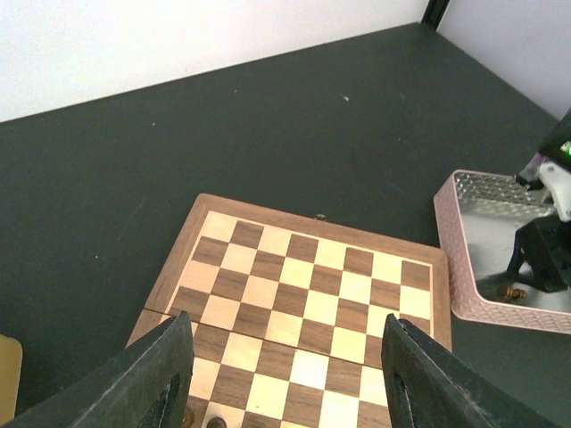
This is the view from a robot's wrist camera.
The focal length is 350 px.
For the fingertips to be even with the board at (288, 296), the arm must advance 8 in.
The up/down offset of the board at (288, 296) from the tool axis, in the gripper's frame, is 6 in down.
